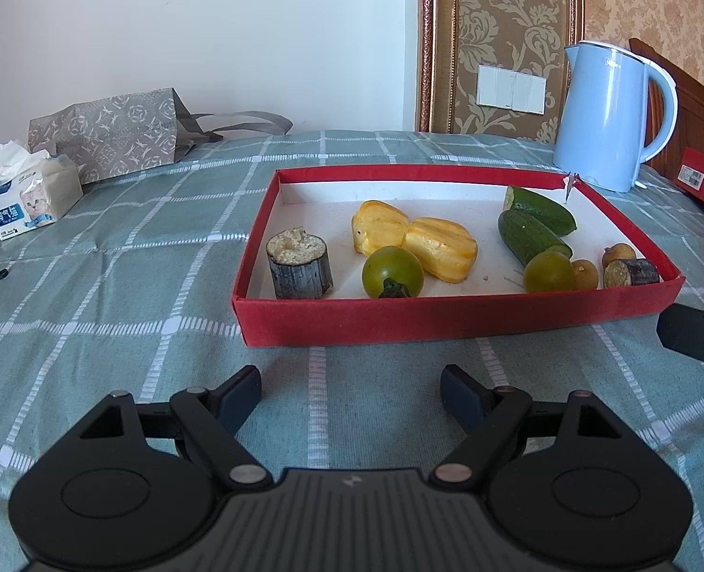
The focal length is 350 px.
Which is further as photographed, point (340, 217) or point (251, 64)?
point (251, 64)

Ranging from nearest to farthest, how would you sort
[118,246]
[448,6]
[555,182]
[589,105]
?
[118,246]
[555,182]
[589,105]
[448,6]

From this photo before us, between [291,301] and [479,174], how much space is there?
0.250m

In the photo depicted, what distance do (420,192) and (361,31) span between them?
1.762 ft

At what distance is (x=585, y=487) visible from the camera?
4.7 cm

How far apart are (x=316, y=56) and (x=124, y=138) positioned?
0.438 meters

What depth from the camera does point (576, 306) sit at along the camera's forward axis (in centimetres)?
17.3

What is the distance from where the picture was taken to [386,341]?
17.9 centimetres

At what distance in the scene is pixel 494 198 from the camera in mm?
324

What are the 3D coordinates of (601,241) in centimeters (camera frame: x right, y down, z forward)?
(23.9, -4.2, 27.2)

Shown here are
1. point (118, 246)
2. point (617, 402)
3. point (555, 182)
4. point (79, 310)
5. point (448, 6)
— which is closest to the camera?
point (617, 402)

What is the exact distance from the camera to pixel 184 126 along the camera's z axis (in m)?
0.462

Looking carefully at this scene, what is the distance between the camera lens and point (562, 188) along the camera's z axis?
325 millimetres

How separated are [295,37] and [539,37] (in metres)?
0.534

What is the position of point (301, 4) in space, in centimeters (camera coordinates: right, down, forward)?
(-10.5, -59.0, 55.5)

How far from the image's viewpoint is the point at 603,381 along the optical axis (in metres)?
0.154

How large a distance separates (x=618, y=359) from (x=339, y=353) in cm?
17.1

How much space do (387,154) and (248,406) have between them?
1.359 ft

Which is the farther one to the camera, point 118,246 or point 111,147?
point 111,147

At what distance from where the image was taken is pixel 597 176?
42.0cm

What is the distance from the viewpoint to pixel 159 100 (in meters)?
0.389

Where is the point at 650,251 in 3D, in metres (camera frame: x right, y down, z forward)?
(0.252, -0.030, 0.215)

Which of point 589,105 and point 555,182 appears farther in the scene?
point 589,105
